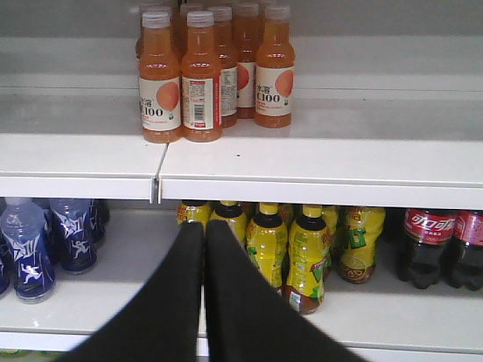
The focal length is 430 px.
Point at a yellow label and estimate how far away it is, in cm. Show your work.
Location: (307, 245)
Edge pixels: (291, 260), (324, 263)
Span in pixels = √((324 − 291)² + (263 − 260)²) = 33 px
True span ≈ 5.2 cm
Depth = focal length × true span ÷ span in pixels = 430 × 5.2 ÷ 33 = 67.8 cm
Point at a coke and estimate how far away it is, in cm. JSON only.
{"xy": [428, 227], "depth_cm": 73.6}
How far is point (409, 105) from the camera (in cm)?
82.5
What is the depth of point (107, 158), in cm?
64.1
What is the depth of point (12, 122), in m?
0.769
